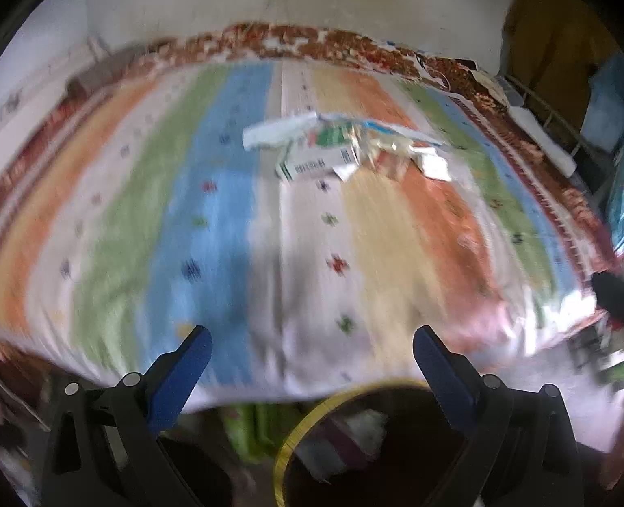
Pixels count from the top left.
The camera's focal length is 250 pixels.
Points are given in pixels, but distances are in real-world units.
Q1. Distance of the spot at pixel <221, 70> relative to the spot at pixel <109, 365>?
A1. 750 mm

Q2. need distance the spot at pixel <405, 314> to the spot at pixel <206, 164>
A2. 317 mm

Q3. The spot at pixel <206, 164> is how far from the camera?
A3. 316 mm

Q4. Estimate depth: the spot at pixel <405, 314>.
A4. 229 mm

